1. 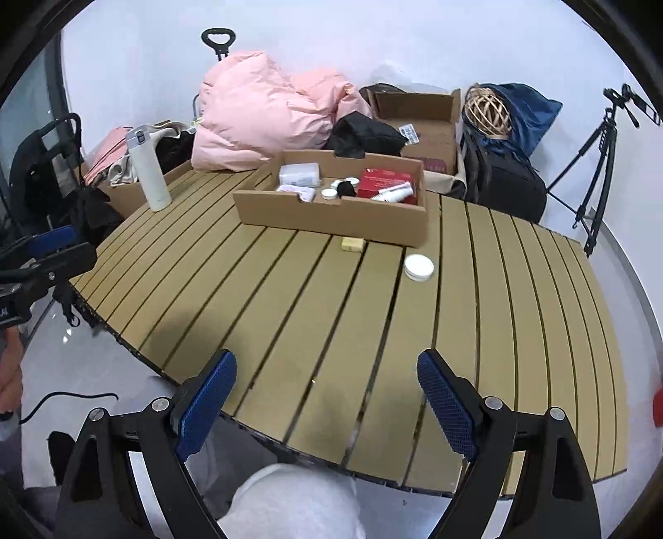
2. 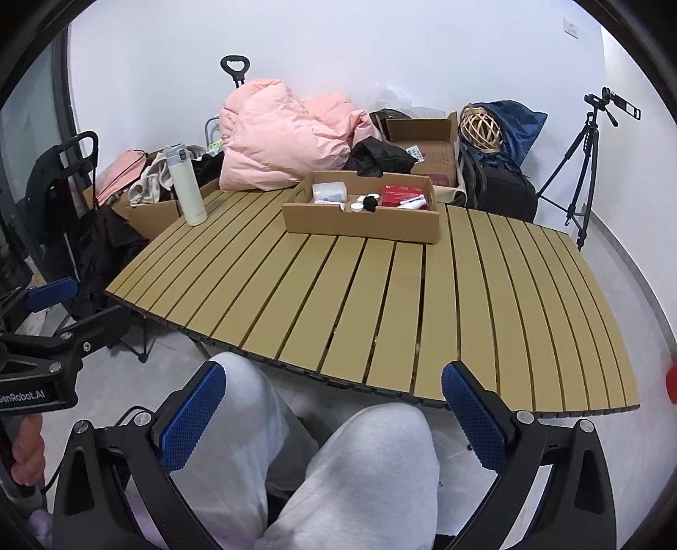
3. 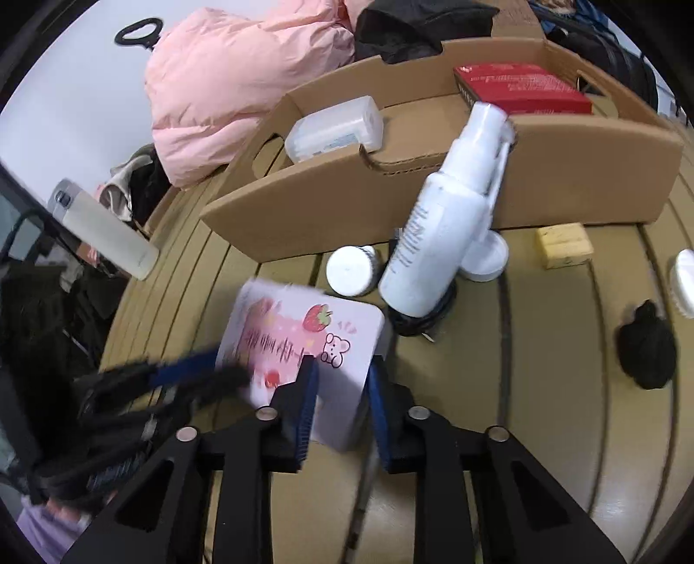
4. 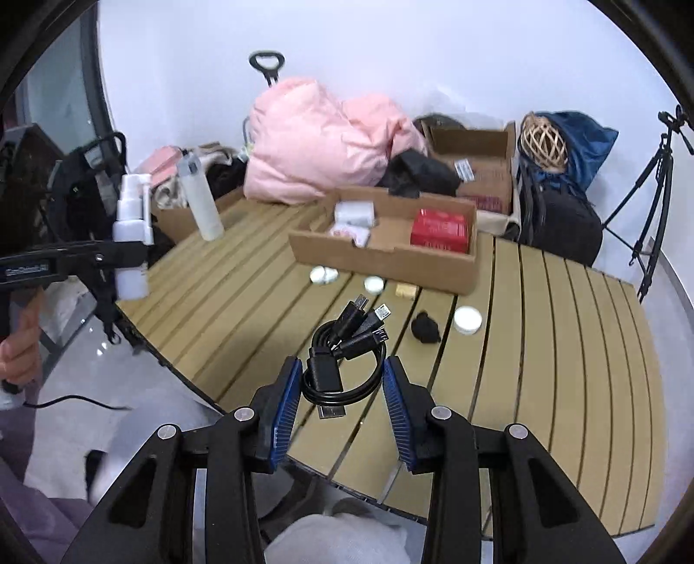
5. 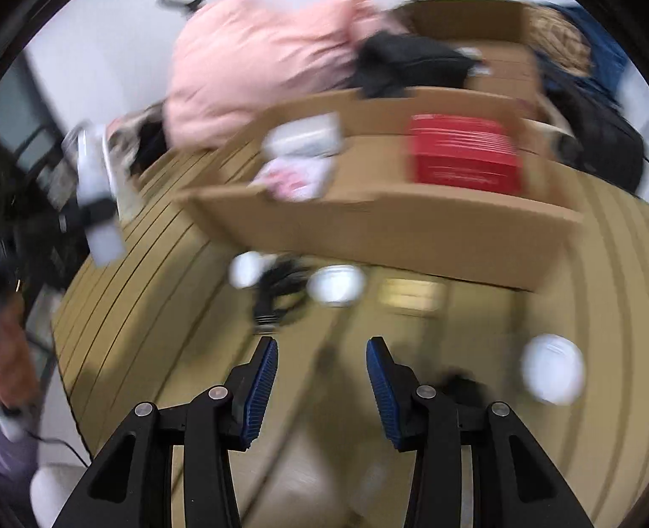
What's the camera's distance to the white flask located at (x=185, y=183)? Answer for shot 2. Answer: ~53.9 cm
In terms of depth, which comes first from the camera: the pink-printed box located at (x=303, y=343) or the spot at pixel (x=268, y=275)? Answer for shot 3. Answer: the pink-printed box located at (x=303, y=343)
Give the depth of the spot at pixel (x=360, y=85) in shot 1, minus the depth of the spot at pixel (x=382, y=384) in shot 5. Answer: 66.9 cm
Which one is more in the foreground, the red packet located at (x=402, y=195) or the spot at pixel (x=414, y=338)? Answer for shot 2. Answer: the spot at pixel (x=414, y=338)
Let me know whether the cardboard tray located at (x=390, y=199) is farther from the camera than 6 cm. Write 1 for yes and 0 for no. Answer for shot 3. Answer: 1
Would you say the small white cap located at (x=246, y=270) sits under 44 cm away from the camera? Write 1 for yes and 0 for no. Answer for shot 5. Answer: 1
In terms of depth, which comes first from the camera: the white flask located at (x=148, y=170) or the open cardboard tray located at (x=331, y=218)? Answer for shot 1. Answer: the open cardboard tray
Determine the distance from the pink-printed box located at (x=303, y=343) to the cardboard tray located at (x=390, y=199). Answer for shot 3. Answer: ~8.5 cm
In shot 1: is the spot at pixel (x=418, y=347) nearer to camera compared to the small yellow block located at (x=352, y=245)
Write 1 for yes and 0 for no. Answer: 1
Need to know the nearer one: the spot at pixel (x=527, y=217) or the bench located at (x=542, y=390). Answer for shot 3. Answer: the bench located at (x=542, y=390)
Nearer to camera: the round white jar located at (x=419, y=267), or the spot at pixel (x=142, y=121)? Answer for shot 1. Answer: the round white jar located at (x=419, y=267)
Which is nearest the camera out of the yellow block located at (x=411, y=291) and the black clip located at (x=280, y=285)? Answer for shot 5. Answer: the yellow block
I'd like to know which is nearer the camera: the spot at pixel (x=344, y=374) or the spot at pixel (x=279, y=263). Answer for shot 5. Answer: the spot at pixel (x=344, y=374)
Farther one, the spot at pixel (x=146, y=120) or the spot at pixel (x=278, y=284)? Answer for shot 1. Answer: the spot at pixel (x=146, y=120)
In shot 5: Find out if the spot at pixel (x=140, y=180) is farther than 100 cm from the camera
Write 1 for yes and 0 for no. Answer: 0
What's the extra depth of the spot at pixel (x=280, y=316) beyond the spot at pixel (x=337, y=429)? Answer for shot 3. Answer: ~3.4 cm
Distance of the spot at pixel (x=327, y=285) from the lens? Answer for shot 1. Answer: ~33.1 cm
